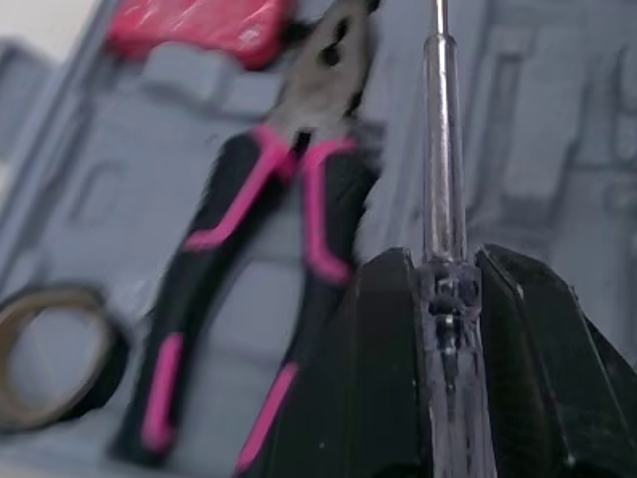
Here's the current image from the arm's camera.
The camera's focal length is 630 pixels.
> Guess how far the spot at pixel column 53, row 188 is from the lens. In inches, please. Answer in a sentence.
The spot at pixel column 53, row 188 is at a depth of 8.3 inches.
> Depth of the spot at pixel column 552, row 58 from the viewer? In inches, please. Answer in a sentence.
Relative to the camera, the spot at pixel column 552, row 58 sits at a depth of 7.4 inches.
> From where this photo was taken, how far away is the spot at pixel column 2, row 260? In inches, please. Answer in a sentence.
From the viewpoint of this photo, the spot at pixel column 2, row 260 is 7.8 inches away.
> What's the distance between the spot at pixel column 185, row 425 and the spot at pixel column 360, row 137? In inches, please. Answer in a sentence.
The vector from the spot at pixel column 185, row 425 to the spot at pixel column 360, row 137 has a length of 3.8 inches.
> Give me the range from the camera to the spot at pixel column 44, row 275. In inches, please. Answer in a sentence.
Looking through the camera, the spot at pixel column 44, row 275 is about 7.9 inches away.
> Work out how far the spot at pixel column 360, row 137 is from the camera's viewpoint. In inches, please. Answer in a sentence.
The camera's distance to the spot at pixel column 360, row 137 comes out to 7.7 inches.
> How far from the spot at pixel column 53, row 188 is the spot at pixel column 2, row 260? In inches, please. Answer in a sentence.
The spot at pixel column 2, row 260 and the spot at pixel column 53, row 188 are 1.1 inches apart.
